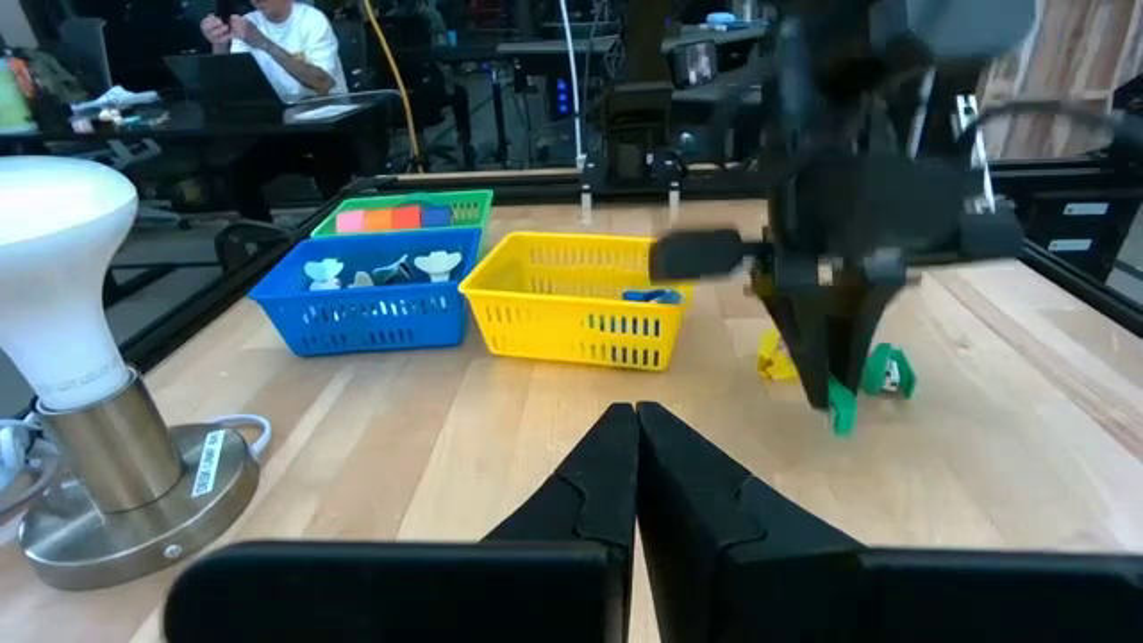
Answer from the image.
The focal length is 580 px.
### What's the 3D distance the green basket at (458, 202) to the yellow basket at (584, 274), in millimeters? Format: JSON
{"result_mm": 186}

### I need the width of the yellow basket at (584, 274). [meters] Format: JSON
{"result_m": 0.15}

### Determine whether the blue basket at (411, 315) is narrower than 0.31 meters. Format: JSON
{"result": true}

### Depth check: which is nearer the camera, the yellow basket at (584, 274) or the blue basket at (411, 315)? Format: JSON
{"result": "blue basket"}

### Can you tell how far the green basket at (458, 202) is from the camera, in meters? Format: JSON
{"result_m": 0.58}

